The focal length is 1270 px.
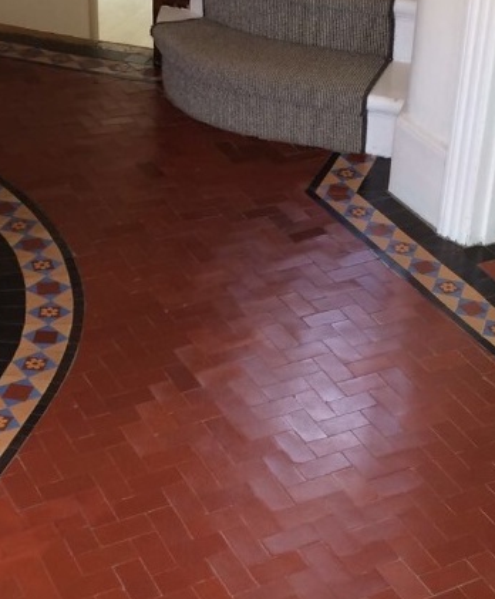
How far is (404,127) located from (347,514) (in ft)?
5.57

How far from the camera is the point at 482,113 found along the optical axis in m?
3.90

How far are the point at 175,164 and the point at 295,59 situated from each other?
0.61 metres

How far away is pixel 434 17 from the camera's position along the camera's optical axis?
4037 mm

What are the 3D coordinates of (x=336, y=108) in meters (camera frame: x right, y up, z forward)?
(0.32, 0.68, 4.54)

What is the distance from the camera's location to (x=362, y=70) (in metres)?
4.60

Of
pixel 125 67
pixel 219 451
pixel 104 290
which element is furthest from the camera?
pixel 125 67

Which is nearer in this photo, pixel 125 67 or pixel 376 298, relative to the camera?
pixel 376 298

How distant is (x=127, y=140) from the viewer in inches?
184

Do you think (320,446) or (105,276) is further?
(105,276)

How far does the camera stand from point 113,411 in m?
3.33

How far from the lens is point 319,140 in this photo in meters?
4.63

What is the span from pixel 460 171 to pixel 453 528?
1410 millimetres

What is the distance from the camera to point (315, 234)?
4.15m

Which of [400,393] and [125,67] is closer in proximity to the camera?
[400,393]

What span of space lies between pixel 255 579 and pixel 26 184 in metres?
2.00

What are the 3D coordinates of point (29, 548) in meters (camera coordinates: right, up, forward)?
(-0.49, -0.56, 2.91)

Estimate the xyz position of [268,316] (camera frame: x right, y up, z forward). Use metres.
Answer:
(0.06, -0.05, 3.74)

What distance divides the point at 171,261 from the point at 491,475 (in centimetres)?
130

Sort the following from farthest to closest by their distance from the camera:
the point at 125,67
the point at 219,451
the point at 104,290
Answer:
the point at 125,67, the point at 104,290, the point at 219,451

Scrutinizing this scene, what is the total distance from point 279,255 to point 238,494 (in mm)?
1140

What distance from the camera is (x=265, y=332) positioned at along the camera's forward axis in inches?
144

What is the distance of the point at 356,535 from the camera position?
9.73ft
